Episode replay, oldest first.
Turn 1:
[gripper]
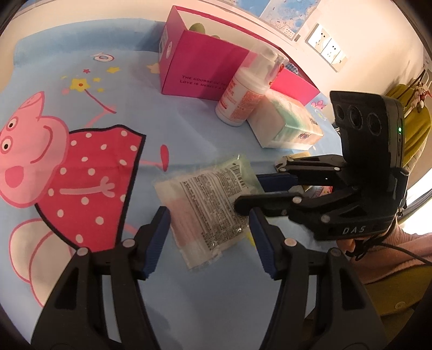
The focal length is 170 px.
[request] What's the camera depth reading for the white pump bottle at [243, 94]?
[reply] ~17.5 cm
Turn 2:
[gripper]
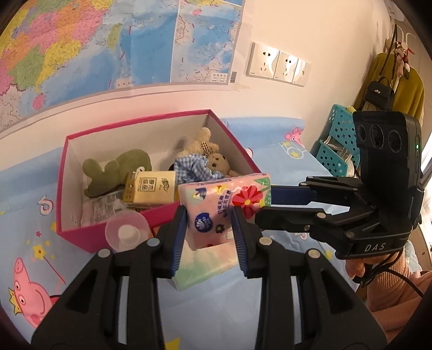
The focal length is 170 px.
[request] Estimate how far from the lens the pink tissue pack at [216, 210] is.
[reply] ~11.4 cm
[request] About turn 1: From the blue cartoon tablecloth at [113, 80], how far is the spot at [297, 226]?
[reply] ~29.8 cm
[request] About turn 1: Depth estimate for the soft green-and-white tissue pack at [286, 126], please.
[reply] ~17.7 cm
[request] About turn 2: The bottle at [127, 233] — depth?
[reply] ~12.3 cm
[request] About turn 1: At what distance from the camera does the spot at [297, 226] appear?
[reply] ~16.7 cm
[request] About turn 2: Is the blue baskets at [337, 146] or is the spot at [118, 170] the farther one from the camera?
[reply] The blue baskets at [337, 146]
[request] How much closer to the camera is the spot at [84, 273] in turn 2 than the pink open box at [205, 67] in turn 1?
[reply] 12.9 cm
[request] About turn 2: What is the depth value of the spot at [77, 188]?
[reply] ~21.4 cm
